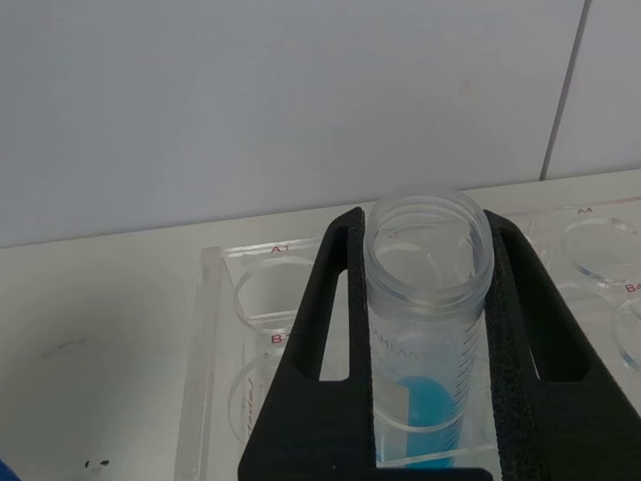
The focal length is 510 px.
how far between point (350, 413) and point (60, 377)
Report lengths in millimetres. 221 millimetres.
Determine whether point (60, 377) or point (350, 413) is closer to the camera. Point (350, 413).
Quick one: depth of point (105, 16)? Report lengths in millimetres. 215 millimetres.
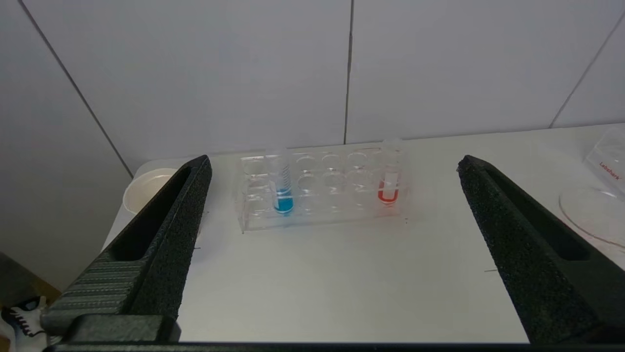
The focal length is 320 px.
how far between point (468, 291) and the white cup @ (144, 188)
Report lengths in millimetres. 436 millimetres.
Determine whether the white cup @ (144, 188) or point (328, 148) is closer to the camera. The white cup @ (144, 188).
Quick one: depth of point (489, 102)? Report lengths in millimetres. 546 millimetres.
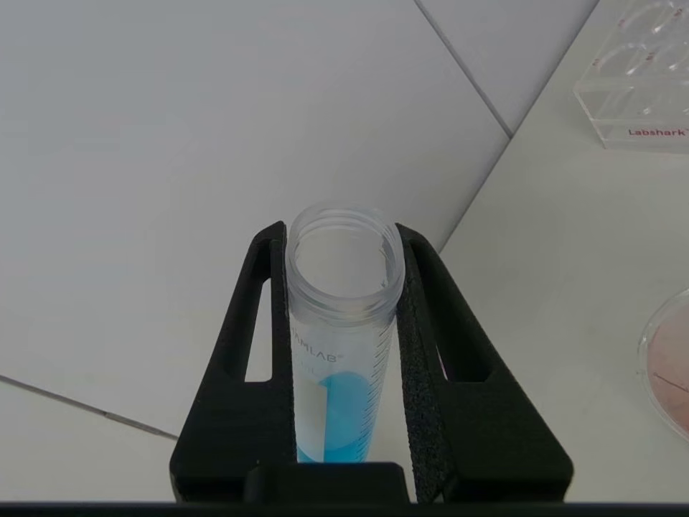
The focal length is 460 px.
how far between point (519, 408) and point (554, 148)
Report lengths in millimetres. 425 millimetres.
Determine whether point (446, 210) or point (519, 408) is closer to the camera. Point (519, 408).
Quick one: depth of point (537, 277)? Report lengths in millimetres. 403 millimetres.
